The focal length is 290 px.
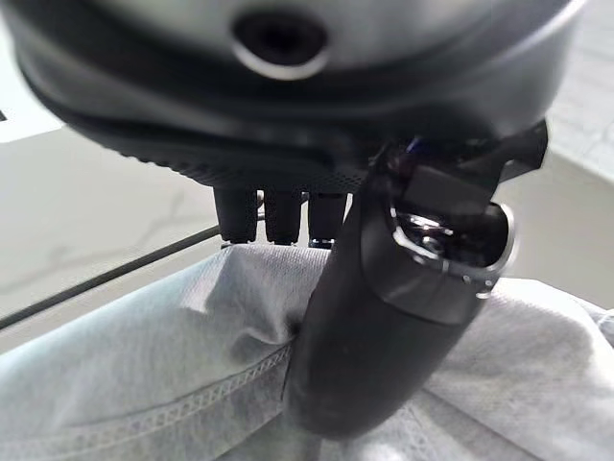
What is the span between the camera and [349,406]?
0.091m

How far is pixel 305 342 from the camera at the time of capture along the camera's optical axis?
92 millimetres

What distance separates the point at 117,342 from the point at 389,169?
12.6 cm

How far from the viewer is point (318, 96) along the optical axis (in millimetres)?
52

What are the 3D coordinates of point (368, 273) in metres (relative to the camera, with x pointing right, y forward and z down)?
(0.012, 0.070, 0.008)

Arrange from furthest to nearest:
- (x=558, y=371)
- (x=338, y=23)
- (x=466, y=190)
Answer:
(x=558, y=371), (x=466, y=190), (x=338, y=23)

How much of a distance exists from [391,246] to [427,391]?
0.276 ft

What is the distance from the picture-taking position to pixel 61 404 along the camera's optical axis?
11.8 cm

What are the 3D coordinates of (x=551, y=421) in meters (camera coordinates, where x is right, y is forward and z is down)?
(0.090, 0.112, 0.070)

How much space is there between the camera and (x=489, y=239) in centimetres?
6.8

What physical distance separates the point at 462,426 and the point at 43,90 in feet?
0.520

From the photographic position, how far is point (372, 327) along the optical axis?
3.01 inches

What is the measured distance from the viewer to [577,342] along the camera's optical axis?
11.2 centimetres

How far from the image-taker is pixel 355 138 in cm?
6.1

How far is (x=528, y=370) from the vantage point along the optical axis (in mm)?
115

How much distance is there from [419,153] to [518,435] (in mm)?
120

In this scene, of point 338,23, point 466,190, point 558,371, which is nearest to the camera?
point 338,23

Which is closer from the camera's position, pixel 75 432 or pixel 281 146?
pixel 281 146

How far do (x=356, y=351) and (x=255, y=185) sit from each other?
0.057 m

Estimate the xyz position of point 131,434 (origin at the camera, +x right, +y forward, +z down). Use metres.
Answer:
(-0.073, 0.113, 0.075)

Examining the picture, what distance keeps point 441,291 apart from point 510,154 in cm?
3.3

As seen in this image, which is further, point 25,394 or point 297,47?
point 25,394

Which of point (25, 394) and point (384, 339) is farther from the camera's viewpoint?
point (25, 394)
